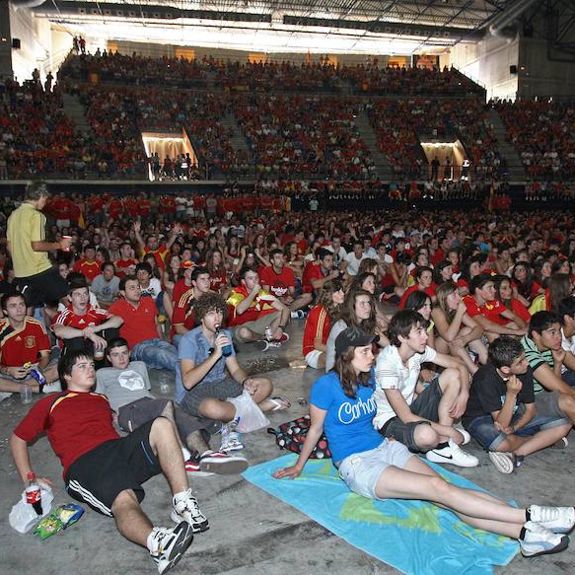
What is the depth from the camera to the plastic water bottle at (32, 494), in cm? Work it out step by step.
Edge pixels: (32, 472), (36, 514)
Actual size parallel to the image plane ≈ 29.1 cm
Apparent size = √((36 − 32)² + (514 − 472)²) = 42 px
Focal length ≈ 550 px
Depth = focal length × actual size ÷ apparent size = 550 × 29.1 ÷ 42 = 381.1 cm
